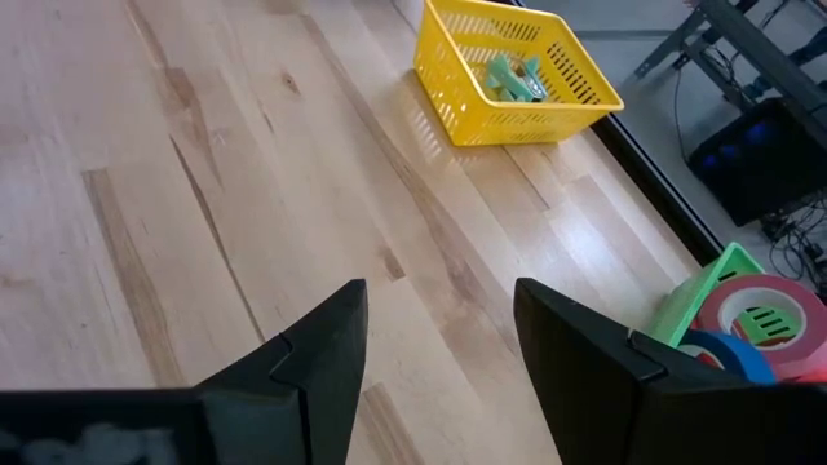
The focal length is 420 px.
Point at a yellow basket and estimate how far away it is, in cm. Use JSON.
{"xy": [472, 31], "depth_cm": 34.7}
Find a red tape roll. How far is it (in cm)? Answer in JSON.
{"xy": [796, 357], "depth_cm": 23.9}
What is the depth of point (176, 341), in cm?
18.1
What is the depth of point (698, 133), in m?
2.756
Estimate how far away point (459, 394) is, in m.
0.221
